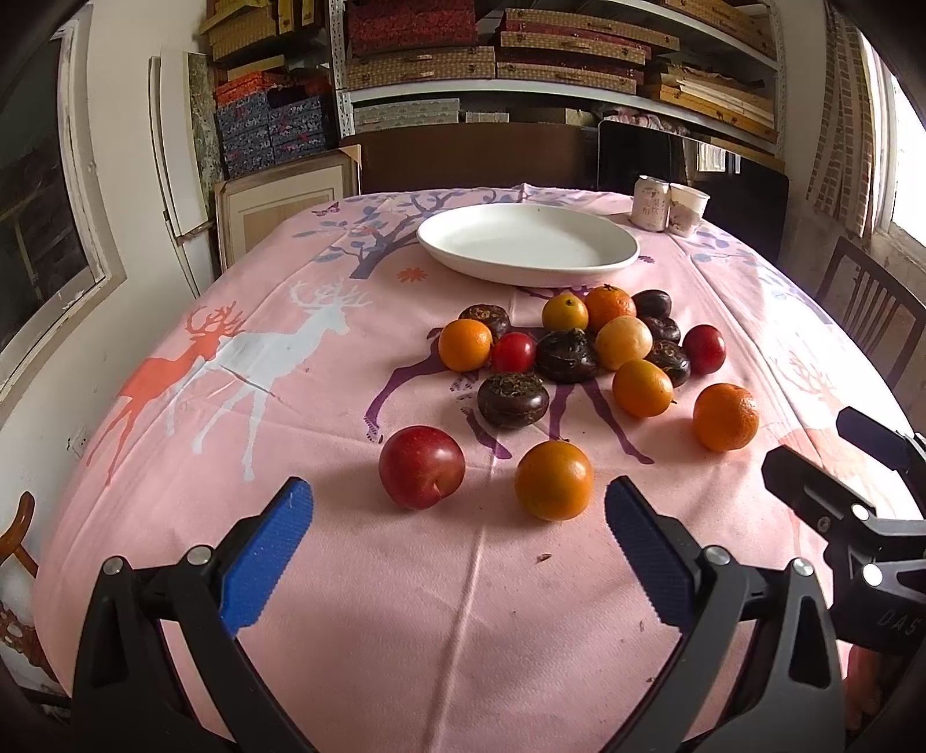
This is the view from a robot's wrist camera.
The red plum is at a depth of 0.15 metres.
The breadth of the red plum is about 0.04 metres.
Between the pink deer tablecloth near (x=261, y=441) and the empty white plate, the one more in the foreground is the pink deer tablecloth.
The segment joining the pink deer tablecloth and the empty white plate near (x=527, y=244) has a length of 0.36 metres.
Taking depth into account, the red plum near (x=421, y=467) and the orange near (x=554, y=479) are 0.06 metres apart.
